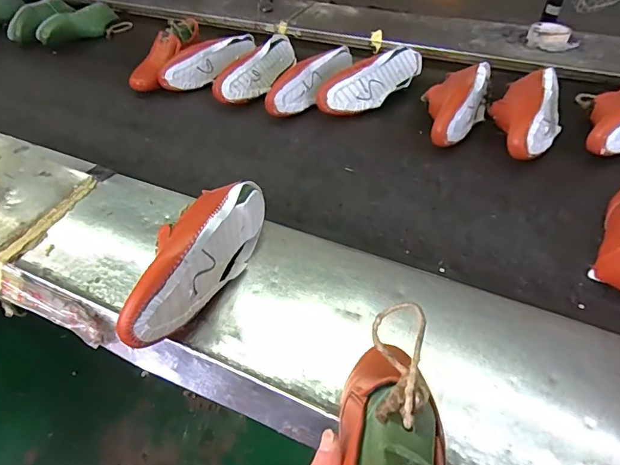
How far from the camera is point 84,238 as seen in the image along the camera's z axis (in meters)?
0.603

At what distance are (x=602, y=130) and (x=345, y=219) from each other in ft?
1.503

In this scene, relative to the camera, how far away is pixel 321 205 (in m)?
0.721

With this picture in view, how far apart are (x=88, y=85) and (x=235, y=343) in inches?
34.14

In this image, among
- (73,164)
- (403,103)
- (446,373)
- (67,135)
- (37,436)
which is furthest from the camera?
(37,436)

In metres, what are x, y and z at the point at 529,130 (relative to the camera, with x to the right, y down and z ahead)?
(0.362, -0.169, 0.765)

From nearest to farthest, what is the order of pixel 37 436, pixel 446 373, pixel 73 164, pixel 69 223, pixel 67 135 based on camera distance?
pixel 446 373 < pixel 69 223 < pixel 73 164 < pixel 67 135 < pixel 37 436

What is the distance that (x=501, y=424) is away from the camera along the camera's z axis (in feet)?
1.446

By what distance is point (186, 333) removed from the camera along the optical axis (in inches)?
19.68

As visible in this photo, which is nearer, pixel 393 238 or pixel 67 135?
pixel 393 238

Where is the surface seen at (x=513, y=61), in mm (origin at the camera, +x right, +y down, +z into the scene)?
(434, -368, 988)

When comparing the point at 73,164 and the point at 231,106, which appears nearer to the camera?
the point at 73,164

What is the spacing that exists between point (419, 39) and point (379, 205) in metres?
0.582

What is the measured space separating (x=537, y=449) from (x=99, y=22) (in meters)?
1.454

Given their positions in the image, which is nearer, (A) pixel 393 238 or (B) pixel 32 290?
(B) pixel 32 290

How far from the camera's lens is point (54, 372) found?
1187 mm

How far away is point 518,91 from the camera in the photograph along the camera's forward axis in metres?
0.874

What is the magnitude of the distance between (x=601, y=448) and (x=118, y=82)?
3.697ft

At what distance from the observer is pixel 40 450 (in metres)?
1.051

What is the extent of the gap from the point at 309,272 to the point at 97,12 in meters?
1.212

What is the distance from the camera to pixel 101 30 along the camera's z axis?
1265mm

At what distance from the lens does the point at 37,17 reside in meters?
1.218

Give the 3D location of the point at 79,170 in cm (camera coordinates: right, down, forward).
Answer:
(-38.9, -10.6, 71.3)
